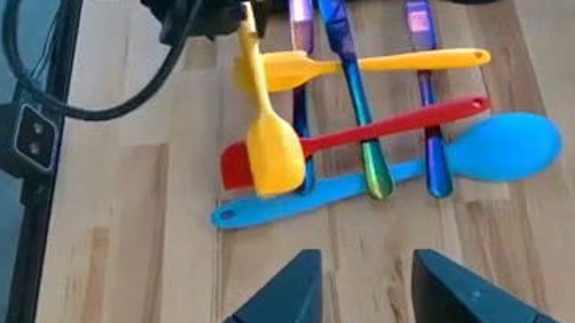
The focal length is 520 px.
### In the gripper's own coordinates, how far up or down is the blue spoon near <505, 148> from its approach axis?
down: 0.064 m

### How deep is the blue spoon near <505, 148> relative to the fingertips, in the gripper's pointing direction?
0.287 m

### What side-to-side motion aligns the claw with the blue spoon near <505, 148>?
right: 0.128 m

